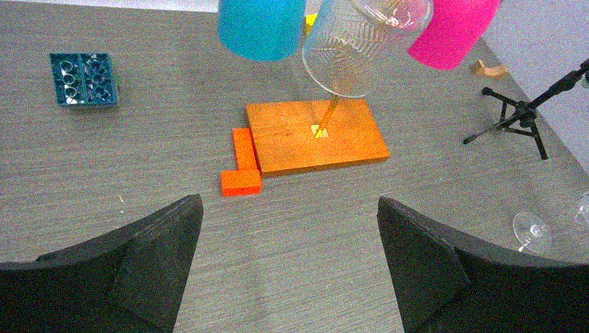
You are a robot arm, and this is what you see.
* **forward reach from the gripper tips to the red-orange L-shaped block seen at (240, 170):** 169 mm
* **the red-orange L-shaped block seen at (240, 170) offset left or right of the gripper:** Left by 68 mm
